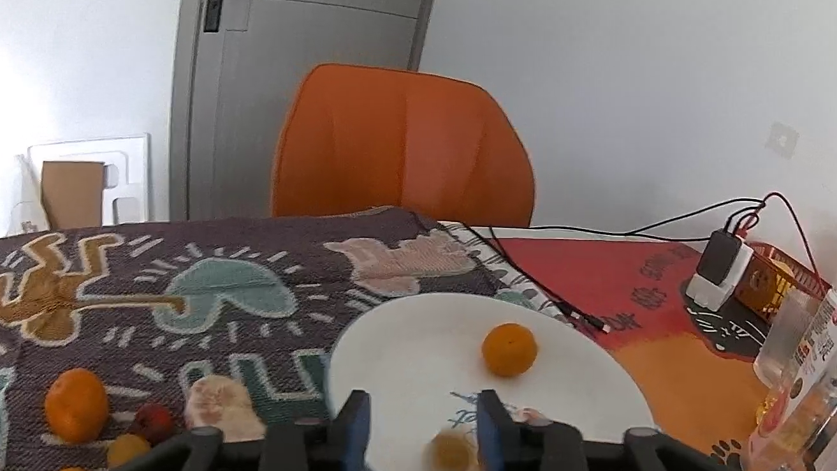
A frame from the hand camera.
Give your best guess for how wide the small orange fruit located at 510,347 is. Report lengths in centimeters.
3.8 centimeters
Distance from the white plate located at 415,350 to the small orange fruit located at 510,347? Report lengths in centimeters.
6.6 centimeters
